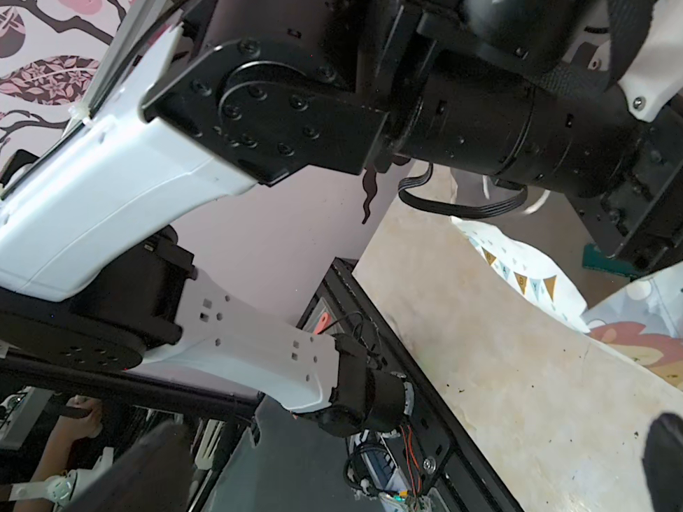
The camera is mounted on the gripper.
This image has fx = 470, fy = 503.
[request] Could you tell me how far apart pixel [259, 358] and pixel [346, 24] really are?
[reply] 310 millimetres.
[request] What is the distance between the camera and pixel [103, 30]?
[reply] 621 millimetres.
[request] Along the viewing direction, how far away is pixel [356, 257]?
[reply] 894 millimetres.
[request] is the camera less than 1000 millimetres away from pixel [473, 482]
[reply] Yes.
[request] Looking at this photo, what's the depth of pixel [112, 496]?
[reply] 86 millimetres.
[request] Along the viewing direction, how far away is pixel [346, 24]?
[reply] 169 millimetres.
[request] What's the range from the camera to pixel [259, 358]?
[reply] 428 millimetres.
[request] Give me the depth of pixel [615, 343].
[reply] 180 millimetres.
